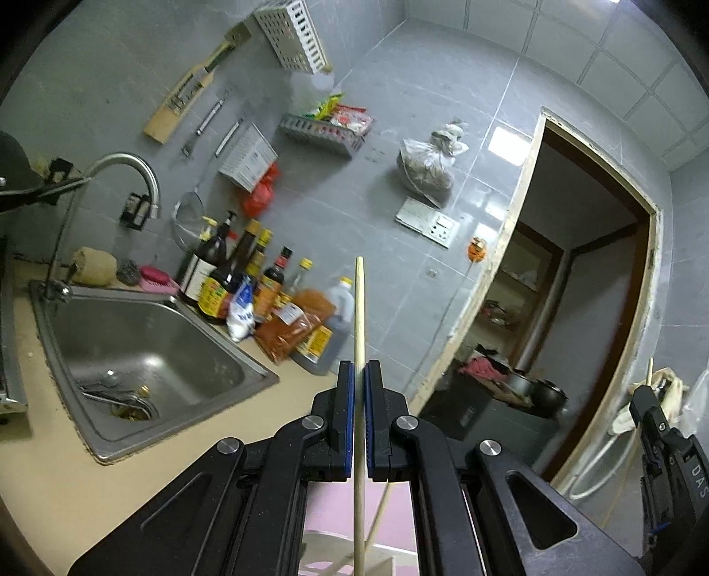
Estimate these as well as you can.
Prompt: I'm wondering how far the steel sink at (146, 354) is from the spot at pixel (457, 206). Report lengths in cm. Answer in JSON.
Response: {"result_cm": 91}

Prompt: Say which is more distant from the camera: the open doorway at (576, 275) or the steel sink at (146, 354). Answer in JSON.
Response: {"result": "open doorway"}

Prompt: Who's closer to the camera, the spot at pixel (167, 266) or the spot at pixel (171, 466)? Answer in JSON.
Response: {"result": "spot at pixel (171, 466)"}

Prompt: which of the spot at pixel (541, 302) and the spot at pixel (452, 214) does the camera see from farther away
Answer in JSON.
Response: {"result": "spot at pixel (541, 302)"}

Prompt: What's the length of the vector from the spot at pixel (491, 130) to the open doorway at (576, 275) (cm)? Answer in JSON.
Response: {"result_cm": 142}

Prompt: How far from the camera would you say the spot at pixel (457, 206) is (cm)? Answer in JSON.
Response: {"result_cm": 72}

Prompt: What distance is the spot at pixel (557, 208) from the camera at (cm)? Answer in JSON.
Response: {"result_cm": 160}

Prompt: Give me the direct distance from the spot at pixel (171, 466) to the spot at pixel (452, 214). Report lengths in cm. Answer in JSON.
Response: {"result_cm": 82}

